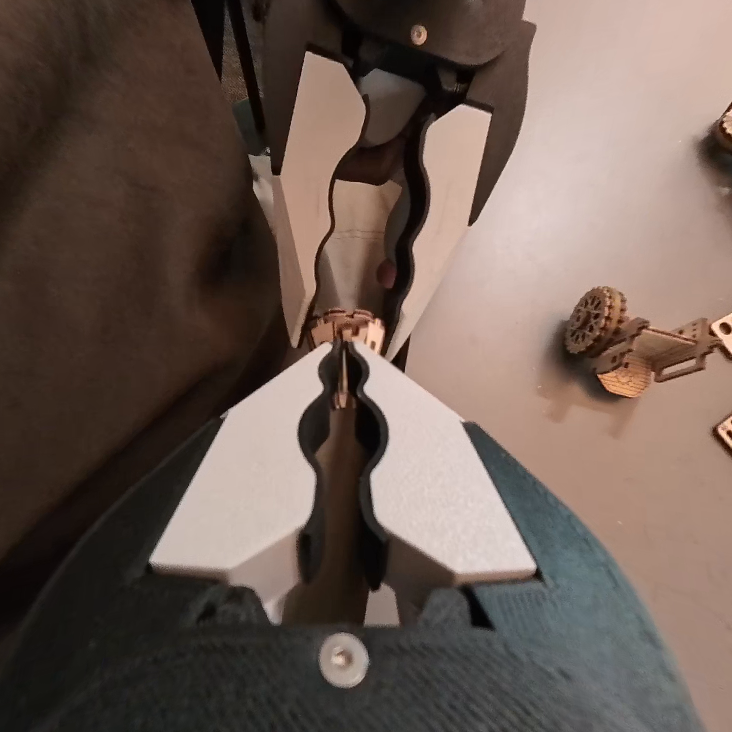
> how far away is point <198, 338> from the camera in this shot
1) 7.1 centimeters
2) 17.7 centimeters
3) 11.2 centimeters
2
> between point <675, 507> and point <115, 84> which is further from camera
1) point <115, 84>
2) point <675, 507>
2
> Which is nearer to the camera, would you say: point <499, 286> or point <444, 88>?
1) point <499, 286>
2) point <444, 88>
2
> Check: point <11, 232> nearer than 7 centimeters to camera?
1) Yes
2) No
2
> What depth would a depth sensor at the camera report for point <77, 249>?
1) 10.6 centimeters
2) 15.4 centimeters
3) 7.2 centimeters
2
> What's the straight distance from point <444, 88> over to point <77, 249>?
1) 15.0 centimeters
2) 10.4 centimeters
1
